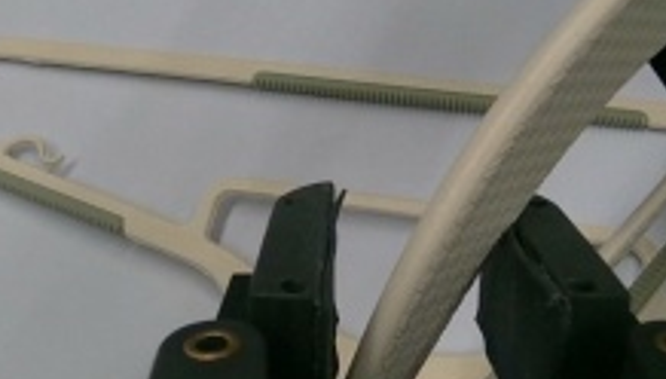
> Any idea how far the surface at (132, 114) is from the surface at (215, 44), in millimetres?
47 mm.
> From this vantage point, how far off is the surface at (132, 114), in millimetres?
268 mm.
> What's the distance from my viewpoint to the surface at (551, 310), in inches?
2.9 in.
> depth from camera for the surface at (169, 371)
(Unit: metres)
0.066 m.
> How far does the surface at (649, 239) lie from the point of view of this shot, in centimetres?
21.7 cm.
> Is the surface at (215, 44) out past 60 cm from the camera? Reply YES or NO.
NO.
